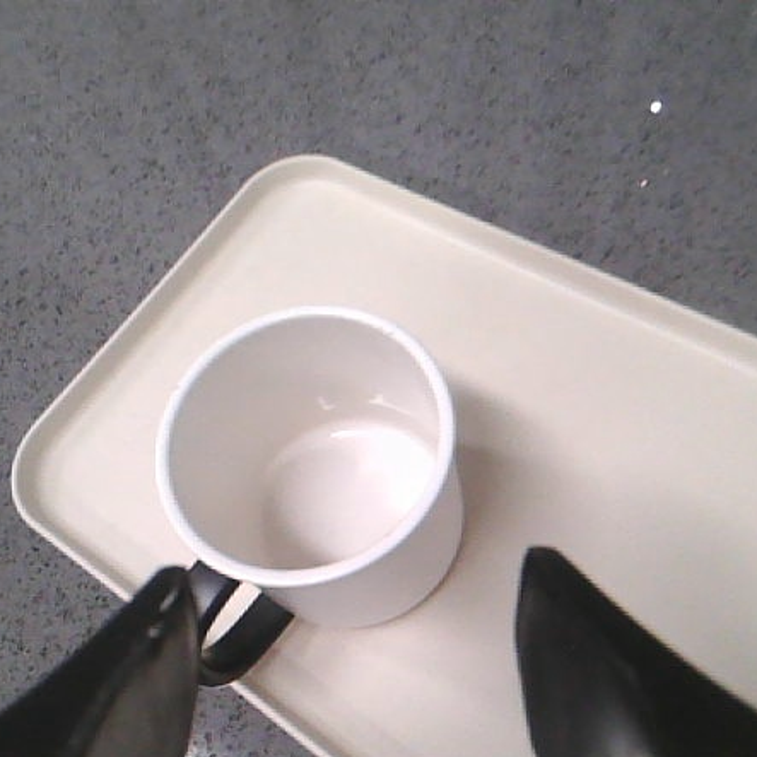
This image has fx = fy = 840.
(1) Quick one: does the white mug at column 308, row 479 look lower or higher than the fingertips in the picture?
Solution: Higher
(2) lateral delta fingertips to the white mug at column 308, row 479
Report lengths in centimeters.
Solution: Left: 2.2 centimeters
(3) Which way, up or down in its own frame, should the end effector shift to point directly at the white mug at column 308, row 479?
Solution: Down
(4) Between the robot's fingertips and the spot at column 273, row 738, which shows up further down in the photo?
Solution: The spot at column 273, row 738
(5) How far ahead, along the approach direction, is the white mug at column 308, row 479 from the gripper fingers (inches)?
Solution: About 8.5 inches
